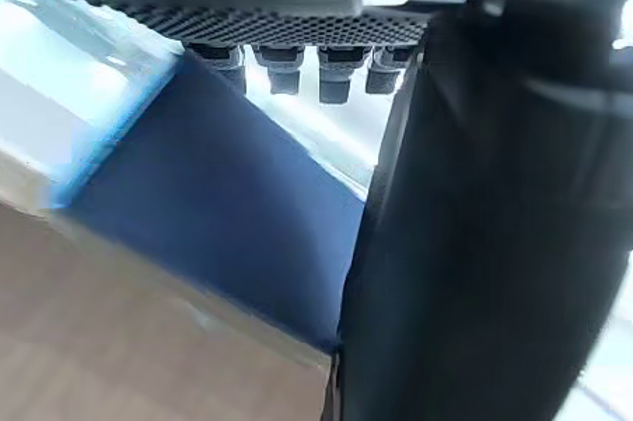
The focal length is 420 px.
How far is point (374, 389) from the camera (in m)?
0.06
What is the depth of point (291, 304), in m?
0.09
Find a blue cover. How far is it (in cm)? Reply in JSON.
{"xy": [227, 199], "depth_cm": 8.5}
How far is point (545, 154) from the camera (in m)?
0.04
